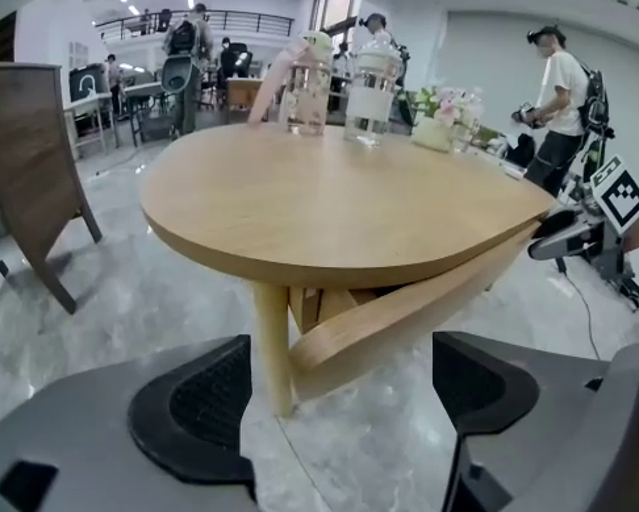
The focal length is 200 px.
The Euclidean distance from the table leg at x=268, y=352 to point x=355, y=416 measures 30.8 centimeters.
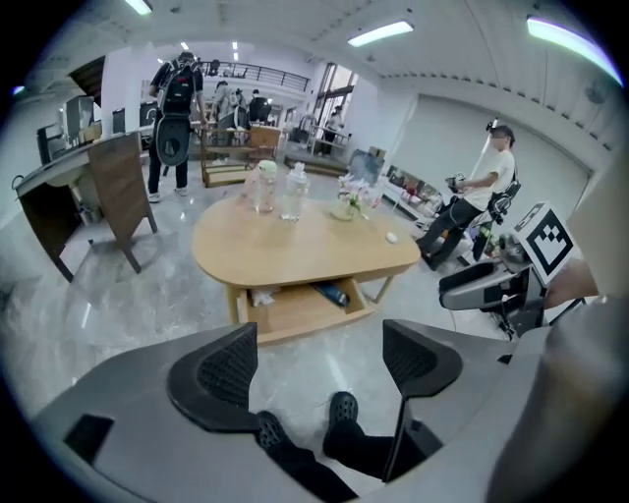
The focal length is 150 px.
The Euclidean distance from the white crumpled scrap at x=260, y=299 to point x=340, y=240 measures 34.2 centimeters.
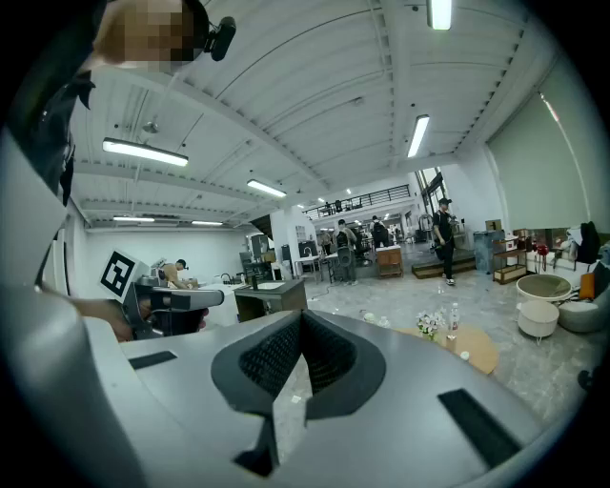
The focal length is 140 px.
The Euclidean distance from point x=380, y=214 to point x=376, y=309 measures 361.8 centimeters.
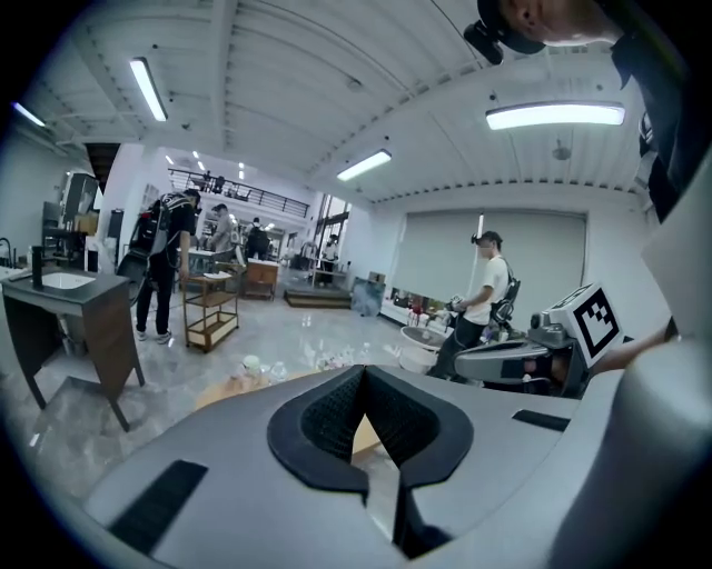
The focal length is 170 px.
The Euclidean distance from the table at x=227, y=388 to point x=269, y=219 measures 489.1 centimeters.
